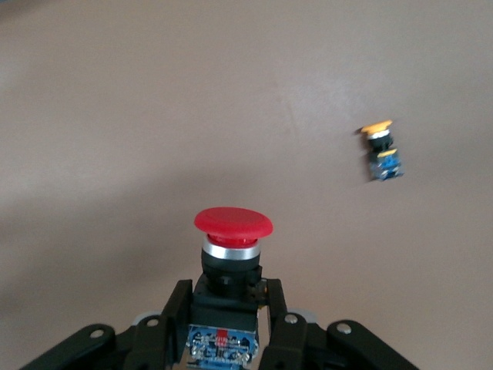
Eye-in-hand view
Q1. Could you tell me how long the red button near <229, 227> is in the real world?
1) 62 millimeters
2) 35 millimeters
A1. 2

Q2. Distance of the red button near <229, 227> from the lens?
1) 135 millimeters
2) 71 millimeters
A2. 1

